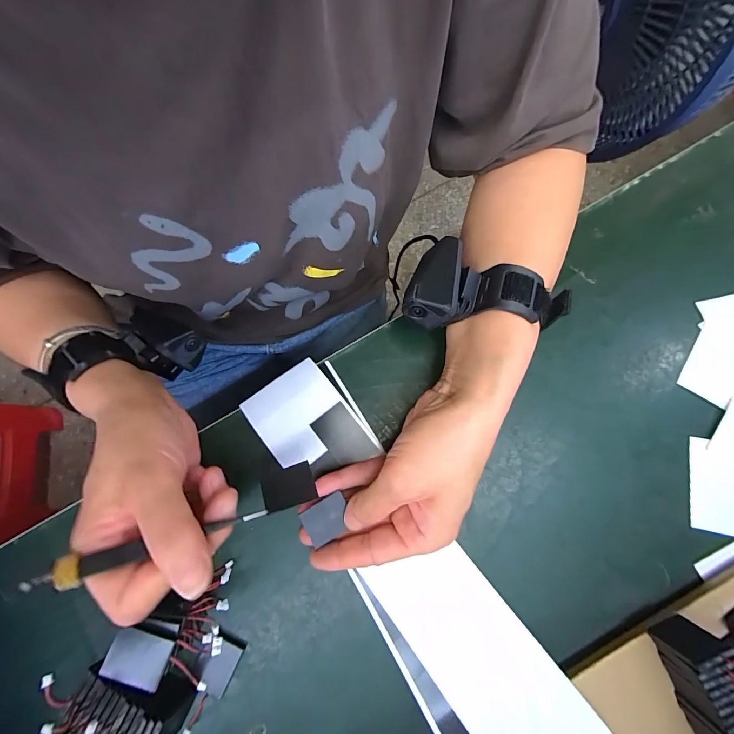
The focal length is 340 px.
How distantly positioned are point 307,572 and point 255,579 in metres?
0.035

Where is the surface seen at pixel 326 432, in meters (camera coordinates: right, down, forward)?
(-0.031, 0.050, 0.263)

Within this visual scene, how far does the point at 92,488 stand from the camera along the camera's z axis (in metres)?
0.186

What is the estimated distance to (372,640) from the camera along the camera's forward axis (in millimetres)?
230

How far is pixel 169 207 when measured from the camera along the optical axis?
20.3 centimetres

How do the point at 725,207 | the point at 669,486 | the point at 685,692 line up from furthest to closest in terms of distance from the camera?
the point at 725,207, the point at 669,486, the point at 685,692

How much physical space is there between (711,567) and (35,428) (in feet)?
4.172

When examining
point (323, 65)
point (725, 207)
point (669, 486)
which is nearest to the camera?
point (323, 65)

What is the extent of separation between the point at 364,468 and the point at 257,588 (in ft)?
0.357

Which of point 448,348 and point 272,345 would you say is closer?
point 448,348

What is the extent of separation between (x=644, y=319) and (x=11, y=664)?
52.3 cm

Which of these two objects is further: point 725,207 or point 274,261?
point 725,207

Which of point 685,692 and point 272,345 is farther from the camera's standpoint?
point 272,345

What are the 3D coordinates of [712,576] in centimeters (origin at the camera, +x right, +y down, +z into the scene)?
(23.8, 14.4, 23.8)

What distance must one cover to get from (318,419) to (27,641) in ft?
0.785

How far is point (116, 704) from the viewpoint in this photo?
19.5cm

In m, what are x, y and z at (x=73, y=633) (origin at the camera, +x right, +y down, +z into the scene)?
(-0.196, 0.178, 0.231)

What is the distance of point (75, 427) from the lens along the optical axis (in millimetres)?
970

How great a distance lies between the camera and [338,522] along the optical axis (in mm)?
231

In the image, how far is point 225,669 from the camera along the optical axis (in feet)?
0.739

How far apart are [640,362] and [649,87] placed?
305mm

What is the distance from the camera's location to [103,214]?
197mm

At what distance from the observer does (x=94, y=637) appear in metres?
0.228
